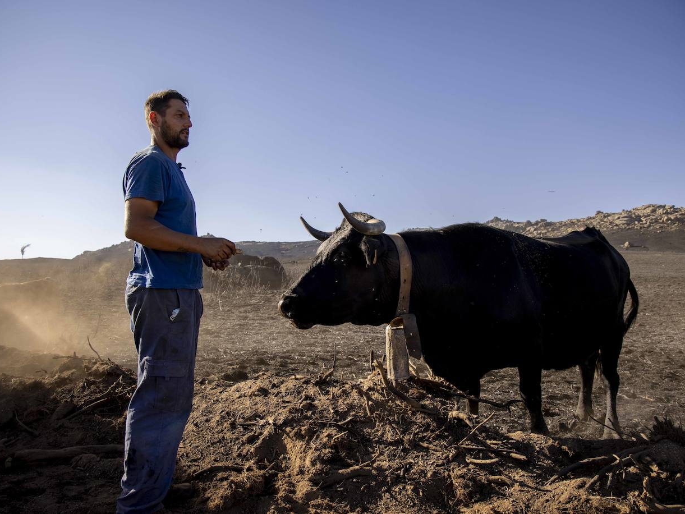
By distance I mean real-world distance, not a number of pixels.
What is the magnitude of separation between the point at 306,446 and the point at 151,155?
2126 mm

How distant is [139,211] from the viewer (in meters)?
2.41

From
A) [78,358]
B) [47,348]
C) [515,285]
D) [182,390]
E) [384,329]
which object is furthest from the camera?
[384,329]

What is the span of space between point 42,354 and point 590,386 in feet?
22.8

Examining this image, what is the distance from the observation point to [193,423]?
12.5 ft

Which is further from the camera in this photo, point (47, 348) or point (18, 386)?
point (47, 348)

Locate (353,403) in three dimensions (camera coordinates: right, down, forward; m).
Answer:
(0.08, 1.15, 3.54)

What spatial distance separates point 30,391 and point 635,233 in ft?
146

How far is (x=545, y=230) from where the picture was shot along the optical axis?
46.1m

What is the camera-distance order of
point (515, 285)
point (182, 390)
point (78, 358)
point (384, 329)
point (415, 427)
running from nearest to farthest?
point (182, 390)
point (415, 427)
point (515, 285)
point (78, 358)
point (384, 329)

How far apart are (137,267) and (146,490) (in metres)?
1.21

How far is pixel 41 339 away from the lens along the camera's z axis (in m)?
8.17

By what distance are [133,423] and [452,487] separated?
1.85 metres

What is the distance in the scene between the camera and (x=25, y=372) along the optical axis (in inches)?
208

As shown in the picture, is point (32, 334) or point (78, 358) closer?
point (78, 358)

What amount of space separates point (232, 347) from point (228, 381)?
115 inches

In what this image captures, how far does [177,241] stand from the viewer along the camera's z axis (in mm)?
2411

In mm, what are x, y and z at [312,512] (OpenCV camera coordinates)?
(-170, 1460, 2586)

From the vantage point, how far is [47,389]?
15.2ft

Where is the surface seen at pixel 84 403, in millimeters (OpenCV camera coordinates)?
(-2474, 1402, 4341)

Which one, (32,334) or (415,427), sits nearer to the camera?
(415,427)

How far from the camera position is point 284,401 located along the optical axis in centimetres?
373

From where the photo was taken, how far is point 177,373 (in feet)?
8.20
